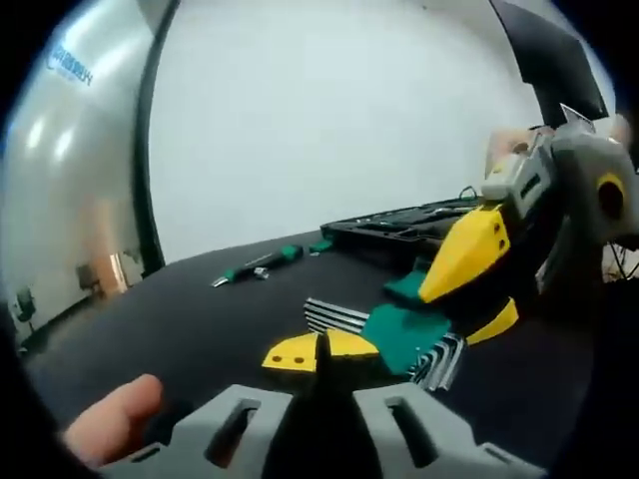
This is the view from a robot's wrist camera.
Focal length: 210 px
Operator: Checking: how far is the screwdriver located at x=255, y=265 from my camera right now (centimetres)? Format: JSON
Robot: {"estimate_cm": 29.3}
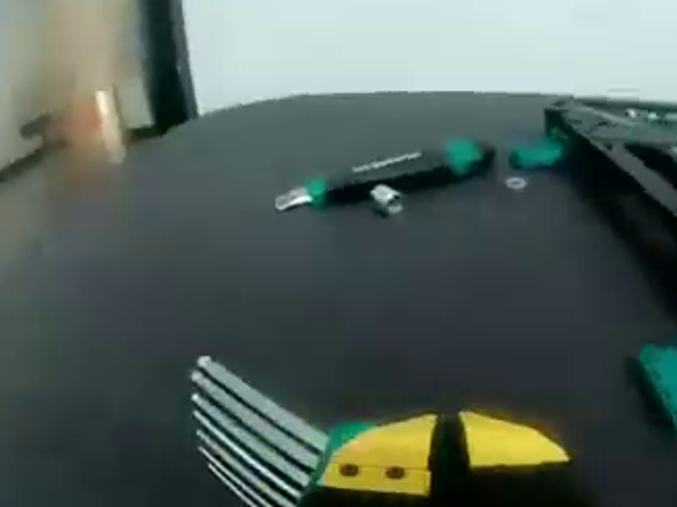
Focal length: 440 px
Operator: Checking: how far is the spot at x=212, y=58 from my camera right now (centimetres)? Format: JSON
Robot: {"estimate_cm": 61.9}
